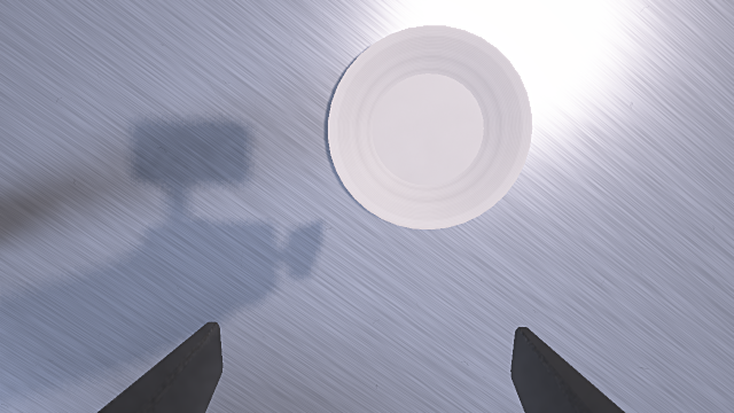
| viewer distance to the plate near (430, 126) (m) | 0.422 |
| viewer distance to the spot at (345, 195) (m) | 0.448 |
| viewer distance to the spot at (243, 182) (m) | 0.450 |
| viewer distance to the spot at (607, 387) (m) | 0.489 |
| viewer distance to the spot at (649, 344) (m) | 0.474 |
